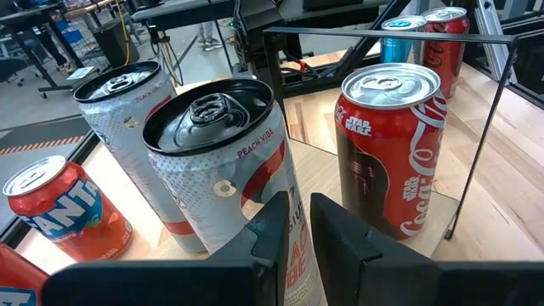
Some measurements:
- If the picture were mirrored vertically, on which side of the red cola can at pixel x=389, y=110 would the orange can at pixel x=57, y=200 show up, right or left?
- Left.
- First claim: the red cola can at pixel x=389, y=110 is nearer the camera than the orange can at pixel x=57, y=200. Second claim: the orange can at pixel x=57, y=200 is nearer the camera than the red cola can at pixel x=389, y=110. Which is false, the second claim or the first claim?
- The second claim.
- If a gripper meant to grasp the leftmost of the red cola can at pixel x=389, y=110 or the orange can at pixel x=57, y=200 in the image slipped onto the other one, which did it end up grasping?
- The red cola can.
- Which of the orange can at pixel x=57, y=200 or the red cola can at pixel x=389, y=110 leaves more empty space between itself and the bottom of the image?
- The red cola can.
